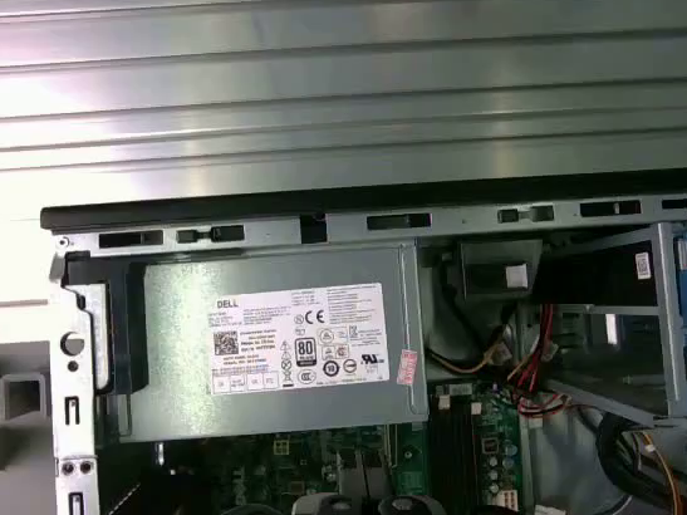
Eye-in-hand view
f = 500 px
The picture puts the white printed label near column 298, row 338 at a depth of 214 mm.
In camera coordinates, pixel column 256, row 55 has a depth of 390 mm.
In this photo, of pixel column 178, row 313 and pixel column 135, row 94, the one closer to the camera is pixel column 178, row 313.
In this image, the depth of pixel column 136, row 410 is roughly 208 mm.
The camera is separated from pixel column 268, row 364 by 212 mm.
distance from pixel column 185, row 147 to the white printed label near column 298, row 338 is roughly 230 mm
